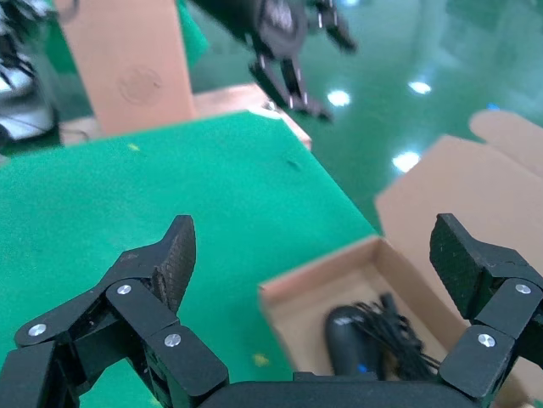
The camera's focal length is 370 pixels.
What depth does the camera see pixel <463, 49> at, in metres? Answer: 2.844
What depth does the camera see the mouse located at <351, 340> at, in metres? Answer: 0.398
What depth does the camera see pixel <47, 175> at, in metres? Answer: 0.665
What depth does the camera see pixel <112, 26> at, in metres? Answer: 1.359
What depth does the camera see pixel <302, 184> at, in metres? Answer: 0.661
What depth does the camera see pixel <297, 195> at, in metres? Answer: 0.636
